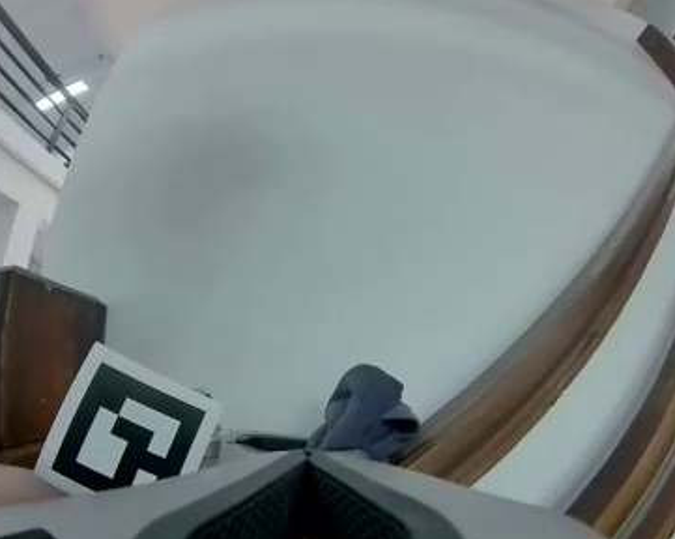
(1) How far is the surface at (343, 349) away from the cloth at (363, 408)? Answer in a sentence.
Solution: The real-world distance between the surface at (343, 349) and the cloth at (363, 408) is approximately 0.099 m.
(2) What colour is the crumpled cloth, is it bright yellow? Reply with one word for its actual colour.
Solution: Grey
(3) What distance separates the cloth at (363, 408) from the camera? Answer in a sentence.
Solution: In this image, the depth of the cloth at (363, 408) is roughly 0.187 m.
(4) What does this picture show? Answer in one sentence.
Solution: A gripper's wide-angle view shows a plain pale surface with a crumpled dark grey cloth, a black and white square marker, brown wooden parts and a railing in the background.
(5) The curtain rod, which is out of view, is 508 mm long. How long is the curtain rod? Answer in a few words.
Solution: 508 mm
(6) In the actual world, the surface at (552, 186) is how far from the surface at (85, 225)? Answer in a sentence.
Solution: A string stretched from the surface at (552, 186) to the surface at (85, 225) would measure 0.690 m.
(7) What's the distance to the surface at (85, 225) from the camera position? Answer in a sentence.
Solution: The surface at (85, 225) lies at roughly 0.322 m from the camera.
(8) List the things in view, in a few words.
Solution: Cloth, square marker, wooden parts, railing, gripper
